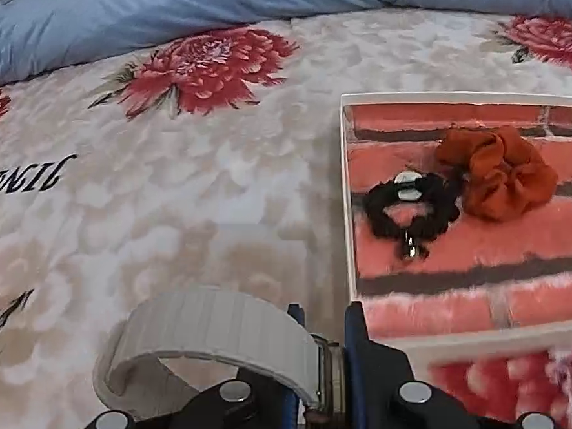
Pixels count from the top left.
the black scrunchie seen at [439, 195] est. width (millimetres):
66
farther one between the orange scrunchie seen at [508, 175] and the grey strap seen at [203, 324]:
orange scrunchie
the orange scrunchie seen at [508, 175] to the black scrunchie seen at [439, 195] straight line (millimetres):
57
